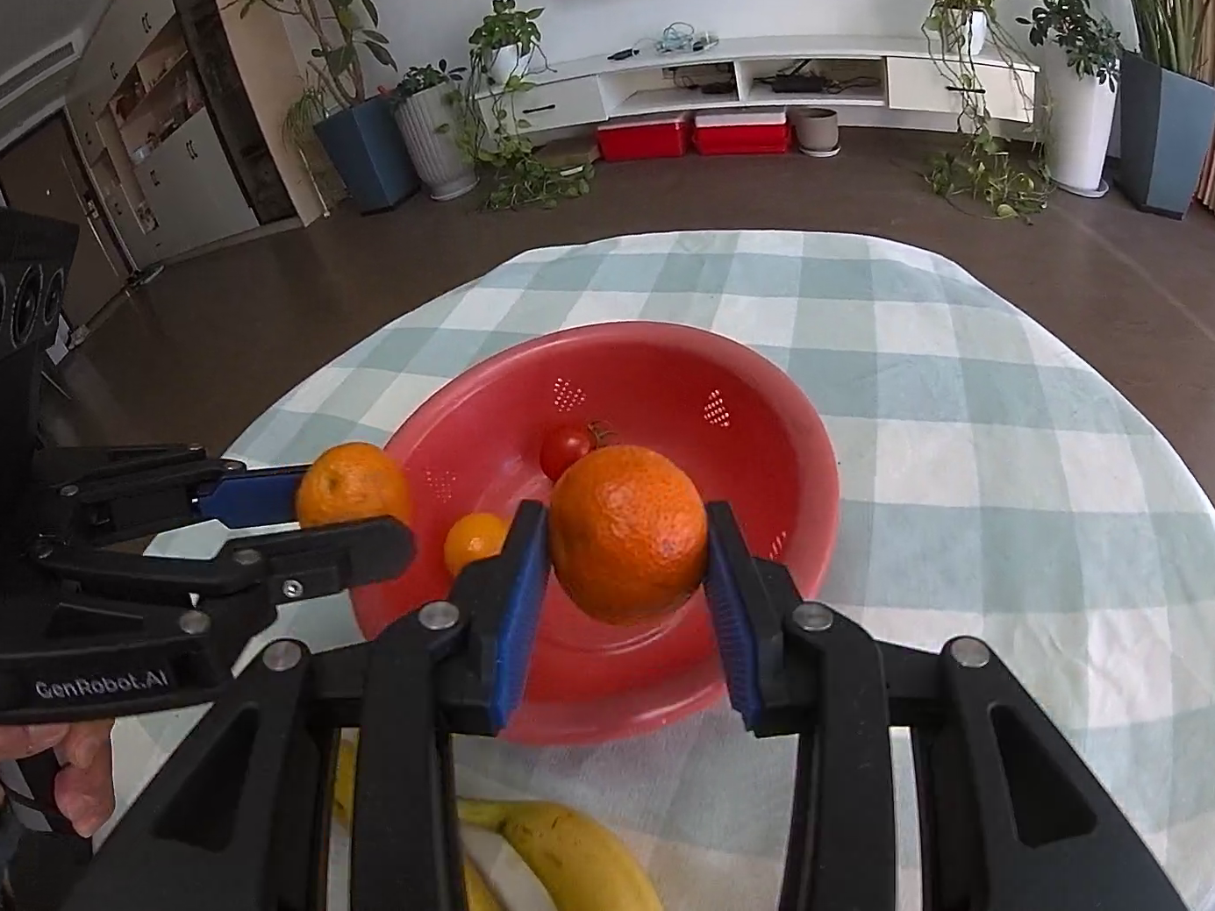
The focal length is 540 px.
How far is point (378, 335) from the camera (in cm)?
42.8
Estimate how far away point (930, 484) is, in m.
0.218
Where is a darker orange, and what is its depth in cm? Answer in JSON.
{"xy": [630, 535], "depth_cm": 9.6}
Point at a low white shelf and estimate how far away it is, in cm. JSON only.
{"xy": [796, 79], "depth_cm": 161.5}
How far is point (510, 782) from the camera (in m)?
0.159
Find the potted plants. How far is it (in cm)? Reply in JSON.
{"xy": [323, 35], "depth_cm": 184.9}
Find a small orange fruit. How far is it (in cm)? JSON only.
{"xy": [474, 541], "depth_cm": 21.4}
